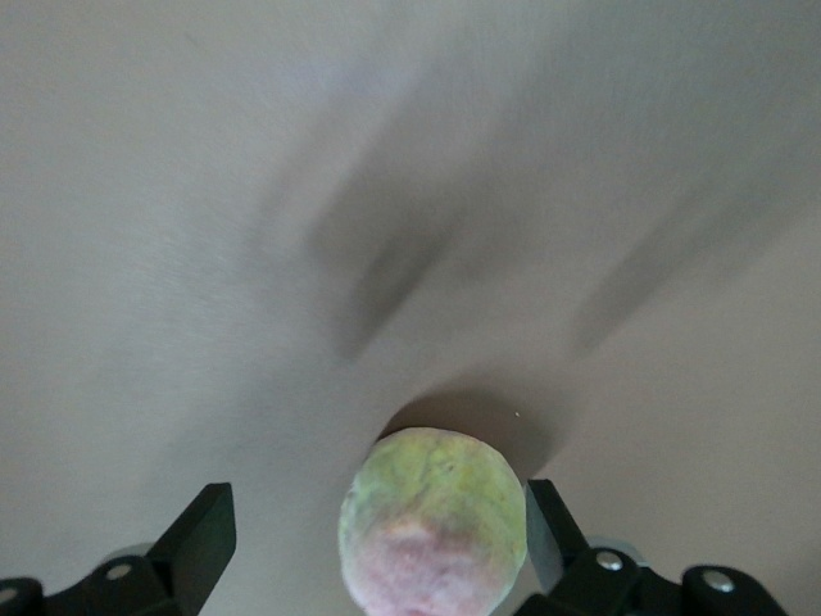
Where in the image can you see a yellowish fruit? (434, 526)
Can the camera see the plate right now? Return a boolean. false
